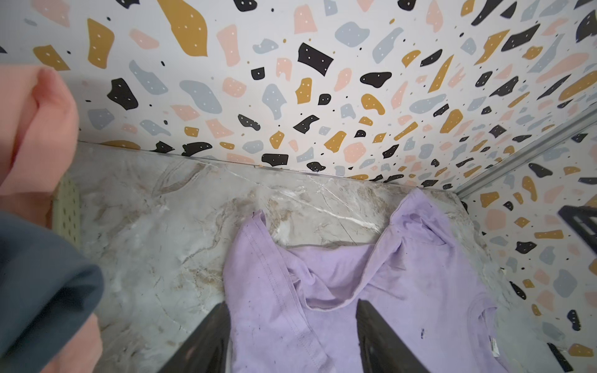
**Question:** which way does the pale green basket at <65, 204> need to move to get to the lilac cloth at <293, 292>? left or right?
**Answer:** right

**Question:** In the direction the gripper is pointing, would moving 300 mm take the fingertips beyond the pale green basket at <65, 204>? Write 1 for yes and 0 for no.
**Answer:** 1

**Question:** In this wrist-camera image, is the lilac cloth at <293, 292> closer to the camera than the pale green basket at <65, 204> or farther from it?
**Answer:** farther

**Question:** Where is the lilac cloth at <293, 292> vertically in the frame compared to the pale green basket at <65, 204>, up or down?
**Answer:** down

